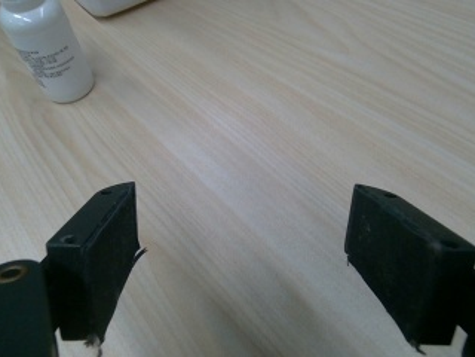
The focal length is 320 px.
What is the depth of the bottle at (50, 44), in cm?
16.6
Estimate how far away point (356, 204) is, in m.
0.093
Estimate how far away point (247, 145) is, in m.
0.172
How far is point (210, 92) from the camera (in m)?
0.194
